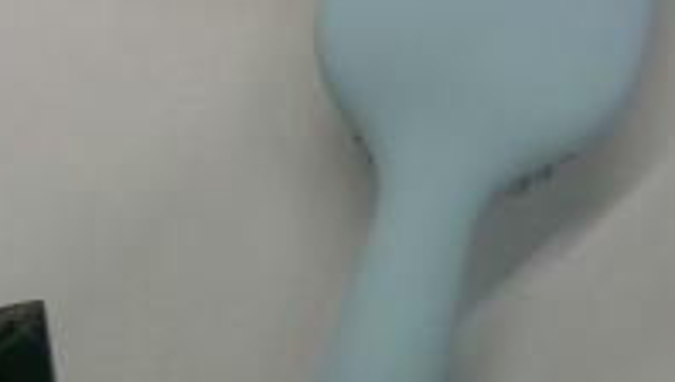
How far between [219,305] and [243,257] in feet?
0.04

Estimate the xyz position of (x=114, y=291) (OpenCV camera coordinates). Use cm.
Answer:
(-5.4, 2.5, 18.0)

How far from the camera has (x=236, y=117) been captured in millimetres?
202

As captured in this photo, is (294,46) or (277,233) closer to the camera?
(277,233)

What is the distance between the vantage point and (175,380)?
0.17 meters

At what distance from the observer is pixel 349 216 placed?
7.24 inches

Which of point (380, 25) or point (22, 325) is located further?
point (380, 25)

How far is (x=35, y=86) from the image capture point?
21.4 cm

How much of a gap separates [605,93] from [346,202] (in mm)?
66

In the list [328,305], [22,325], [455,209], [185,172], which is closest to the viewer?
[22,325]

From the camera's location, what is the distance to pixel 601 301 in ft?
0.55

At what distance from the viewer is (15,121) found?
0.21 metres

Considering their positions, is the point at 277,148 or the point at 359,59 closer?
the point at 359,59

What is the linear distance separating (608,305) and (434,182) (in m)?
0.05

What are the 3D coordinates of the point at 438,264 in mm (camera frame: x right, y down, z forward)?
(20, 15, 147)

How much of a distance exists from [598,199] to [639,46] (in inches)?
1.46

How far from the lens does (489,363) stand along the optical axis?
0.532 feet

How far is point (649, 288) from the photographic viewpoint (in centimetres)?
16.8

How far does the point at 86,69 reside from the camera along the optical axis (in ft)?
0.70

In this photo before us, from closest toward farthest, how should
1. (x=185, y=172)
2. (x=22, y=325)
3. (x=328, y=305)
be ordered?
(x=22, y=325)
(x=328, y=305)
(x=185, y=172)

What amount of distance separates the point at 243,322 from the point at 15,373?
95mm

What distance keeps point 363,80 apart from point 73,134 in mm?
88

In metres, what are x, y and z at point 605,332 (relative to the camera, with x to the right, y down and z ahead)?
(0.060, 0.032, 0.163)
